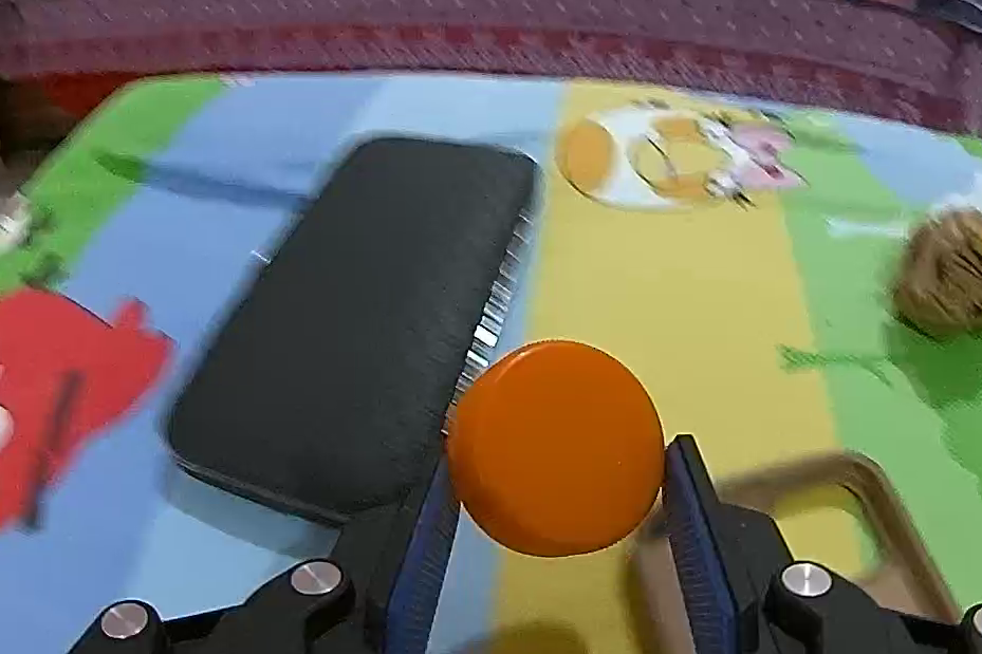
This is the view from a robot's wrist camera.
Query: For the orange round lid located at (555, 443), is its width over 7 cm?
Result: no
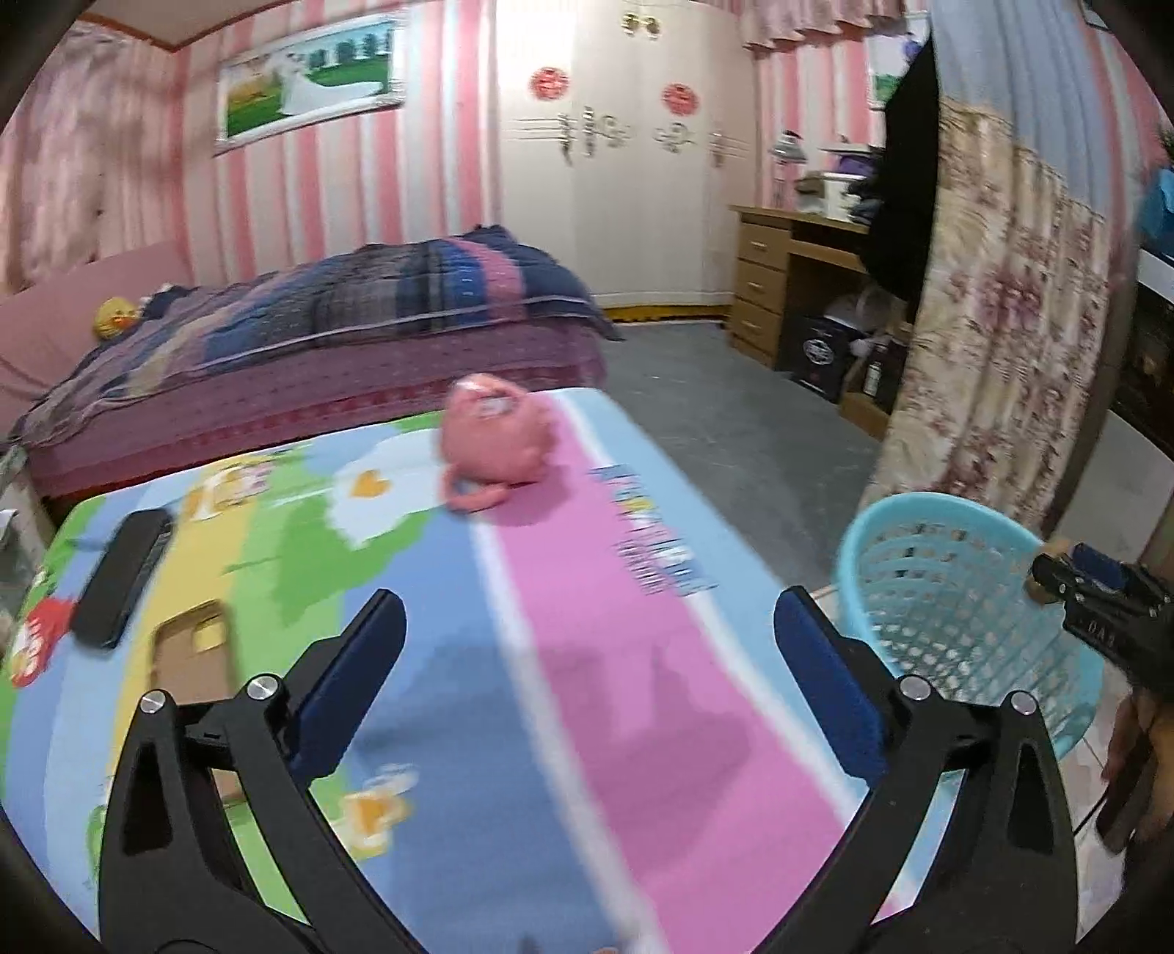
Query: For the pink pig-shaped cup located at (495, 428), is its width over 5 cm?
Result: yes
